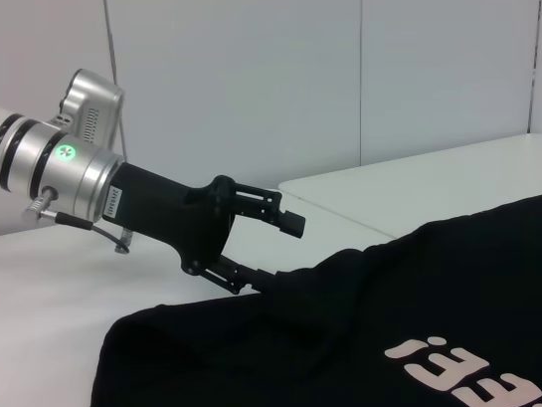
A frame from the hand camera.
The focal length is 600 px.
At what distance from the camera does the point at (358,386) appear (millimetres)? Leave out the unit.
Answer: 403
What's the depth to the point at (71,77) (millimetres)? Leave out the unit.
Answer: 772
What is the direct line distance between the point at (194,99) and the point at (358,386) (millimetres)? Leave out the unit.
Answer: 554
